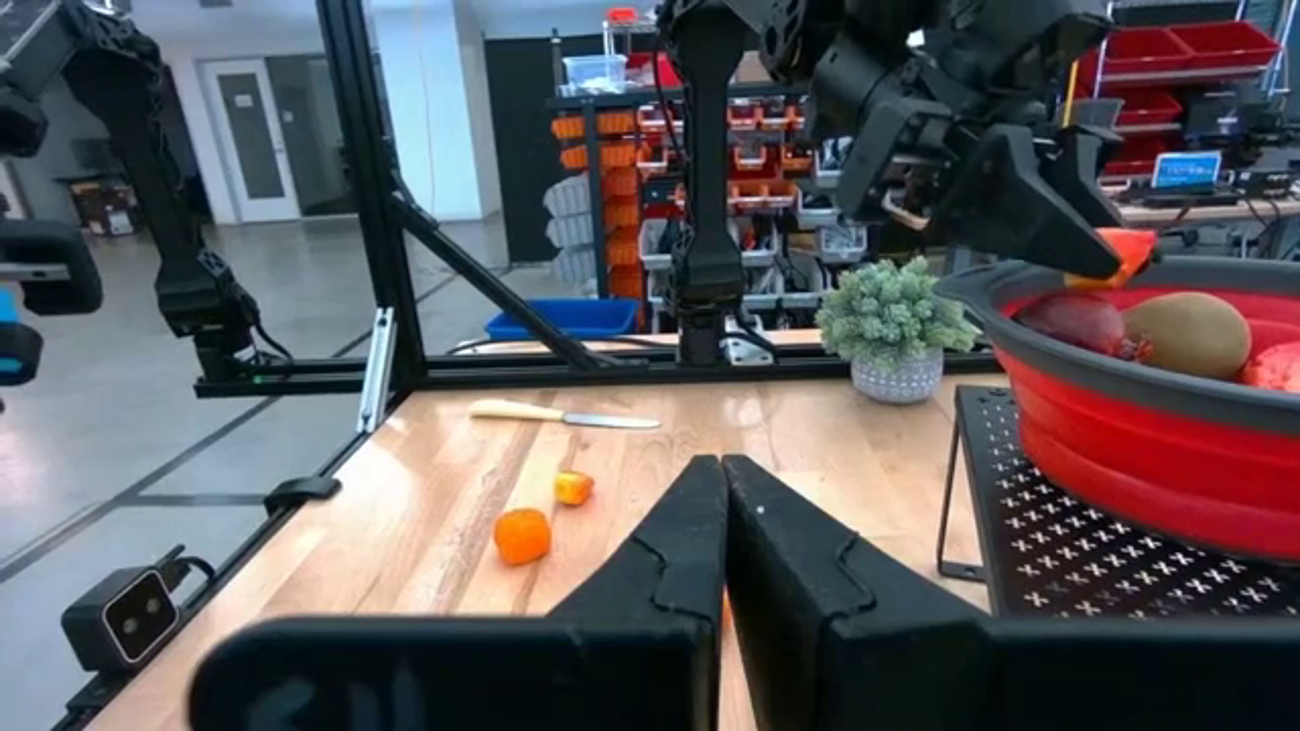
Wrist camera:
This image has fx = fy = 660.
Q: Assuming they are the same real size, which would fill more of this camera's frame, the brownish-green oval fruit seen at (1193, 327) or the small orange fruit seen at (521, 530)?
A) the small orange fruit
B) the brownish-green oval fruit
A: B)
Q: If y increases upward from the bottom of the image, is the y of the small orange fruit seen at (521, 530) minus the y of the brownish-green oval fruit seen at (1193, 327) positive or negative?
A) negative
B) positive
A: A)
Q: If a fog effect that thickens with distance were added to this image, which of the brownish-green oval fruit seen at (1193, 327) or the small orange fruit seen at (521, 530) would stay more clearly visible?
A) the small orange fruit
B) the brownish-green oval fruit
A: B)
Q: From the viewpoint of someone facing the lens, which side is the small orange fruit seen at (521, 530) on when compared to the brownish-green oval fruit seen at (1193, 327), left or right?
A) left
B) right
A: B)
Q: If the aim is to nudge the small orange fruit seen at (521, 530) so it ends up nearer the brownish-green oval fruit seen at (1193, 327), should the gripper contact the small orange fruit seen at (521, 530) on its right or left side from the camera's perspective?
A) right
B) left
A: B)
